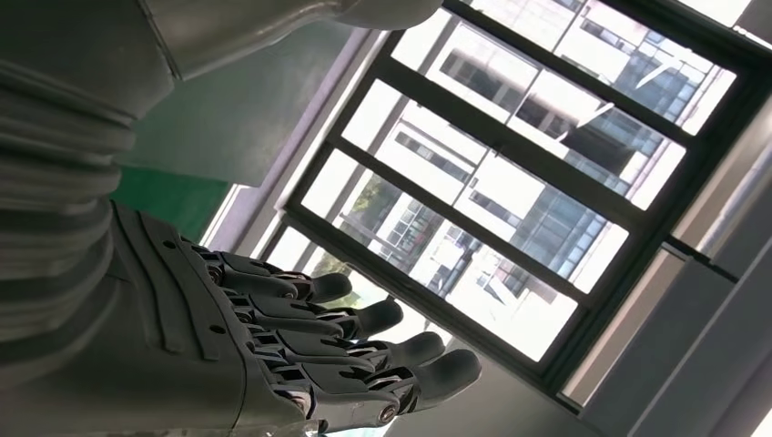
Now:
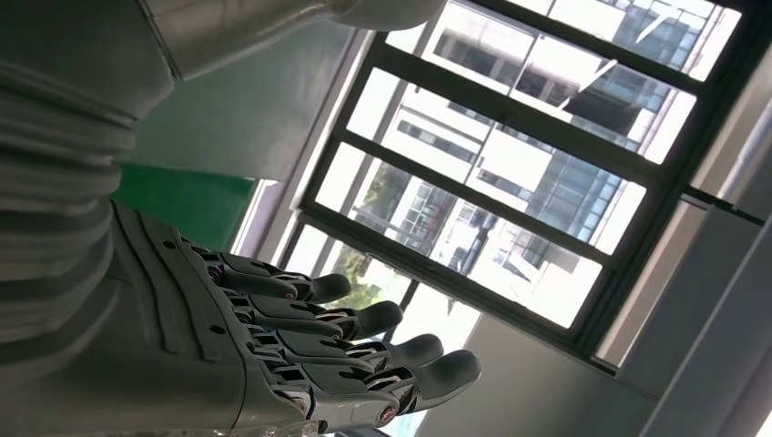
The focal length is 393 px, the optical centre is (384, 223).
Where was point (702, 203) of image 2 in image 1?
[681, 253]
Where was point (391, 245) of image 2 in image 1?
[372, 258]
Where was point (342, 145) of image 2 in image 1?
[335, 151]
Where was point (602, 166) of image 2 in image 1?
[588, 205]
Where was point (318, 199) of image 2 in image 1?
[304, 202]
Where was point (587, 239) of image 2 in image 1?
[568, 274]
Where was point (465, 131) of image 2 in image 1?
[460, 152]
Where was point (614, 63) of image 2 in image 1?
[612, 106]
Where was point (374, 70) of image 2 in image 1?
[376, 81]
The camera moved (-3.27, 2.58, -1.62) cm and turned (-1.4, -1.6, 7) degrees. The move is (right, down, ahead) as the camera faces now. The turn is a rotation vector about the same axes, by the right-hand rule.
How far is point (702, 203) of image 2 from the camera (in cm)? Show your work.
In image 1: (681, 253)
Lens distortion: small
Without the rotation = (681, 253) rotated by (1.4, 1.6, -7) degrees = (699, 206)
Disparity in x = 699 - 702 = -3 px, too small to triangulate
Depth ≈ 240.7 cm
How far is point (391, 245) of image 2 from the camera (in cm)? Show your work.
In image 1: (372, 258)
Lens distortion: small
Without the rotation = (372, 258) rotated by (1.4, 1.6, -7) degrees = (387, 249)
Disparity in x = 387 - 391 = -4 px, too small to triangulate
Depth ≈ 279.3 cm
